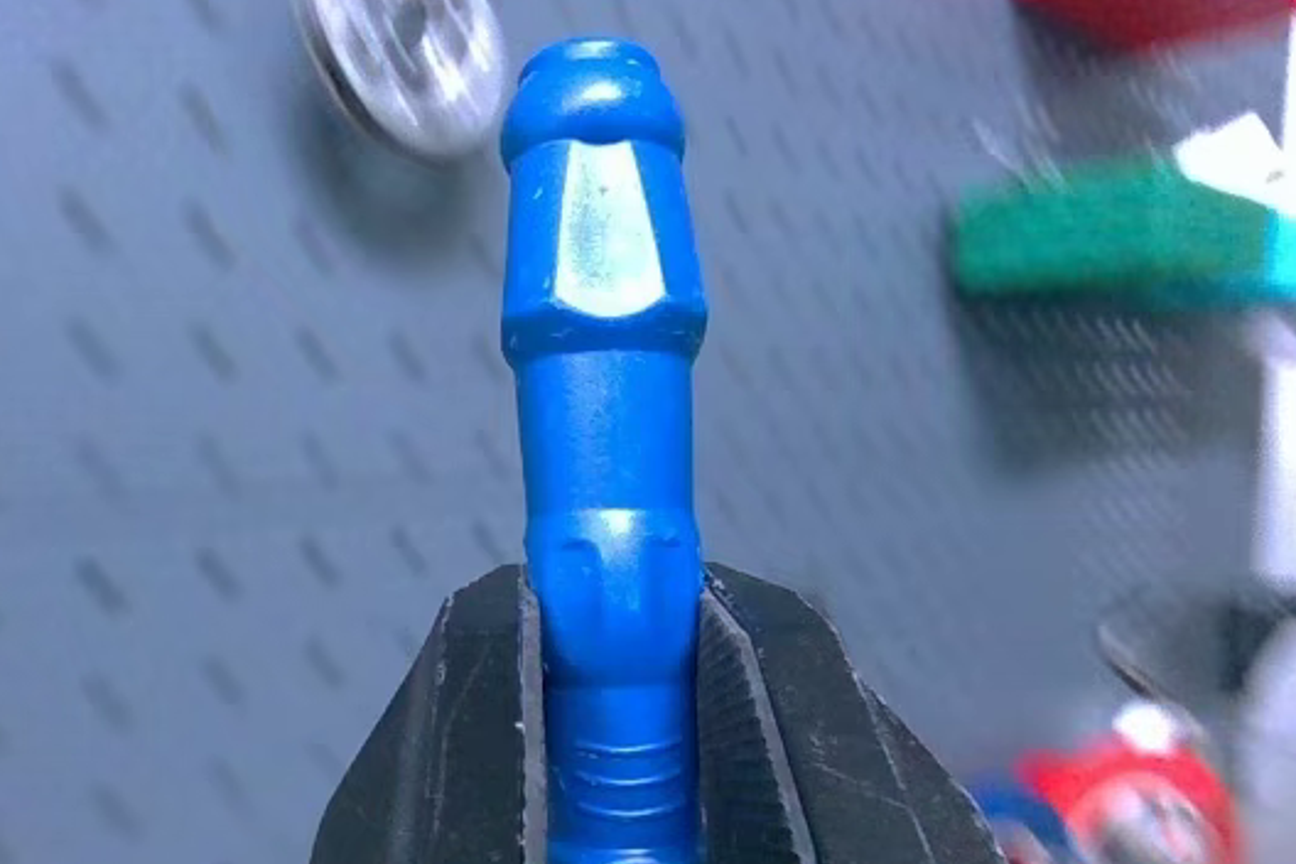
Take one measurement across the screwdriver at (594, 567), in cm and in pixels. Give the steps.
True size ≈ 1.7 cm
Edges: (529, 568), (701, 567)
Size in pixels = √((701 − 529)² + (568 − 567)²) = 172 px
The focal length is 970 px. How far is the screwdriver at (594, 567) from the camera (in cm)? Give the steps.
Distance from the camera = focal length × true size ÷ size in pixels = 970 × 1.7 ÷ 172 = 9.6 cm
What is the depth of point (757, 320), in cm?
38.5
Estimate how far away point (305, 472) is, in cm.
27.9
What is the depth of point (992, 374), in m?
0.489
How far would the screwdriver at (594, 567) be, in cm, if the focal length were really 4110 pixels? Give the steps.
Distance from the camera = focal length × true size ÷ size in pixels = 4110 × 1.7 ÷ 172 = 40.6 cm
